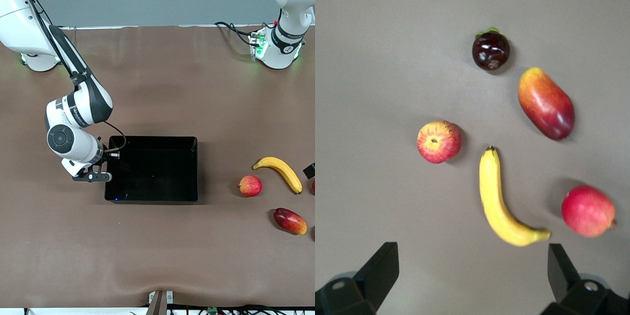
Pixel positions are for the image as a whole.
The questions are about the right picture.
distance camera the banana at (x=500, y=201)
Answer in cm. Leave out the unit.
44.2

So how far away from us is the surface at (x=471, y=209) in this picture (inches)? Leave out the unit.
19.3

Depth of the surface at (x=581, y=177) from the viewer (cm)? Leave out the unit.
42.5

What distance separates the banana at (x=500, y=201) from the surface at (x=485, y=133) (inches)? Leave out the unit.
4.9

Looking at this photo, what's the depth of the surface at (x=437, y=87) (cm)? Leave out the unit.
47.4

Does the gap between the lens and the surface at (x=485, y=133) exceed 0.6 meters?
No

